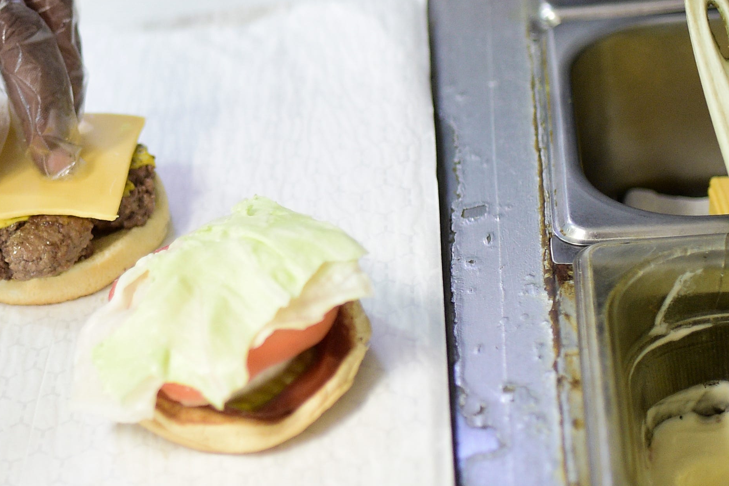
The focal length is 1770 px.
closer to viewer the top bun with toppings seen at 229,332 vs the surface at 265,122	The top bun with toppings seen at 229,332.
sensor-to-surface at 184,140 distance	81.3 cm.
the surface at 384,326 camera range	67.5 cm.
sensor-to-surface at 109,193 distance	72.2 cm.
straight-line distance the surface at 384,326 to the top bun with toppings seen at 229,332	7.9 cm.
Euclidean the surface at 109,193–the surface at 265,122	11.6 cm.
